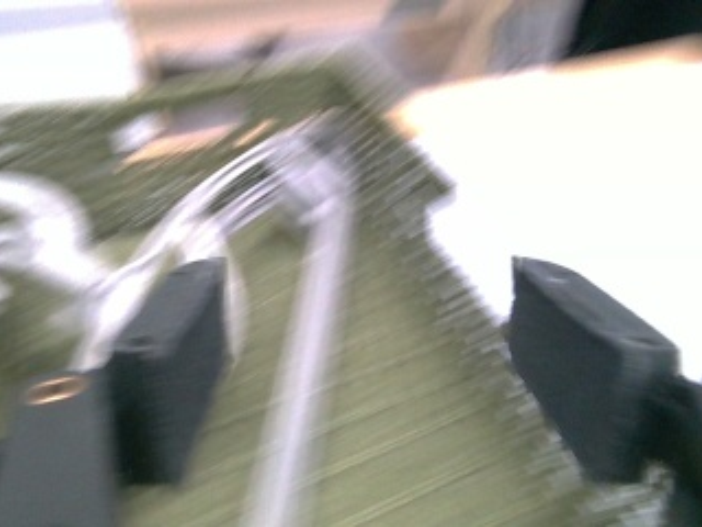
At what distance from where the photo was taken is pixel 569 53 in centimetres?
150.6

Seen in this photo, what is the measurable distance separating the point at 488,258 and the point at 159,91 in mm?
277

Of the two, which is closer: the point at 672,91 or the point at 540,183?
the point at 540,183

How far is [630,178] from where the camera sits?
48.3 cm

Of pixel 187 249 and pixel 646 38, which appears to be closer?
pixel 187 249

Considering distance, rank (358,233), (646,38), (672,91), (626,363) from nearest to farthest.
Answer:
1. (626,363)
2. (358,233)
3. (672,91)
4. (646,38)

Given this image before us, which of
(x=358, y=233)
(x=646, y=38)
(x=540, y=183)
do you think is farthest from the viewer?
(x=646, y=38)

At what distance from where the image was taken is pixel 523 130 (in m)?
0.535

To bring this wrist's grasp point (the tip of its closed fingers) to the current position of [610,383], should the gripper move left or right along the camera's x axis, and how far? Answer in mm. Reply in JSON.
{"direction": "right", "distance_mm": 35}

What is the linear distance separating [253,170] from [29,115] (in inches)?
6.12

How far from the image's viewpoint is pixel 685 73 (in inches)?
26.42

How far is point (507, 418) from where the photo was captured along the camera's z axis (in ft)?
0.850

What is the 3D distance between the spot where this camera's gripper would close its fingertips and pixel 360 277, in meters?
0.236

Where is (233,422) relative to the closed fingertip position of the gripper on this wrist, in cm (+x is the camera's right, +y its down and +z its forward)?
(-6.8, 8.3, 15.1)

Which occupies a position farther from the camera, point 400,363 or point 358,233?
point 358,233

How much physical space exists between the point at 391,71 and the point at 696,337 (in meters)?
1.889

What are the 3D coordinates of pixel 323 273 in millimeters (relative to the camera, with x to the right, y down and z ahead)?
(-20, 7, 342)

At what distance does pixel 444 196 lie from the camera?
260 mm

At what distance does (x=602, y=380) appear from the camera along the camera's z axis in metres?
0.071

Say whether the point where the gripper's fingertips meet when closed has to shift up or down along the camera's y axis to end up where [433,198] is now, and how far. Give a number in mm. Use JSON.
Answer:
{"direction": "up", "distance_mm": 44}

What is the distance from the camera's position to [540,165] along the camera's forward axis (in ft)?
1.601

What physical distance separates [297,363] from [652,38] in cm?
151.9

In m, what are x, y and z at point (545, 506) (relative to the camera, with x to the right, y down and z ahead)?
(0.098, 0.123, 0.246)

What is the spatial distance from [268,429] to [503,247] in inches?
9.53

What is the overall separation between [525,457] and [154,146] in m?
0.307

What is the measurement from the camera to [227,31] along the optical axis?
1337 mm

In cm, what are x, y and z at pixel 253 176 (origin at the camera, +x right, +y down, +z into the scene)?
(-7.9, -7.0, 37.8)
